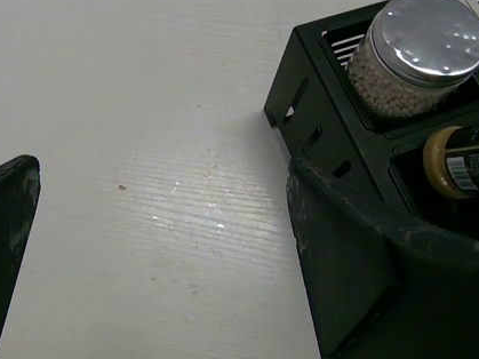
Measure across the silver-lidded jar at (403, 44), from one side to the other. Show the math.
Real size ≈ 5.6 cm
Edges: (376, 17), (451, 91)
Size in the image = √((451 − 376)² + (91 − 17)²) = 105 px
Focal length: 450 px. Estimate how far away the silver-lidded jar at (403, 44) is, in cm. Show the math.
Distance = focal length × real size / size in the image = 450 × 5.6 / 105 = 24.0 cm
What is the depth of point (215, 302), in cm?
34.8
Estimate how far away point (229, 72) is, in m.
0.431
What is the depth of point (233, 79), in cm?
42.8
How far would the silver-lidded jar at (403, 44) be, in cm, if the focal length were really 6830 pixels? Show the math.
Distance = focal length × real size / size in the image = 6830 × 5.6 / 105 = 364.3 cm
